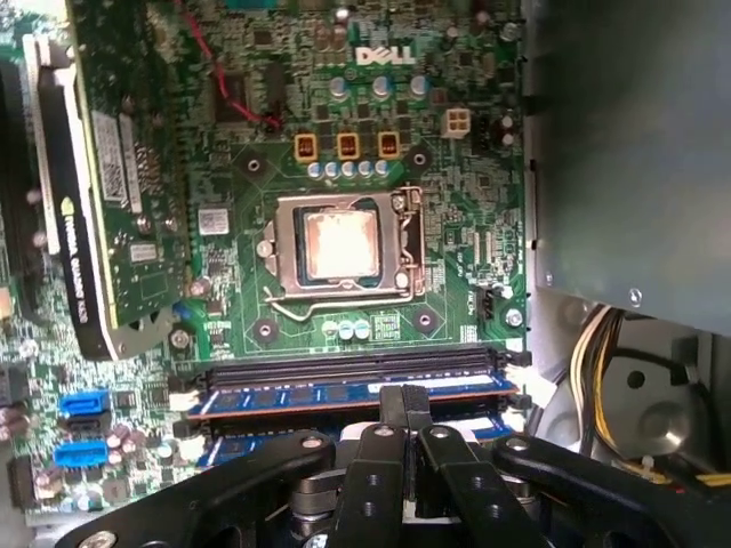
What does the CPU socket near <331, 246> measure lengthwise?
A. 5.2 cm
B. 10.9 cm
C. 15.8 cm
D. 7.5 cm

D

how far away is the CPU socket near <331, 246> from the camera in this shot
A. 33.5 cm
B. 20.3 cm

B

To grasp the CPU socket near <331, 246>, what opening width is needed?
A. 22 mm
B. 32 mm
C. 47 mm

C

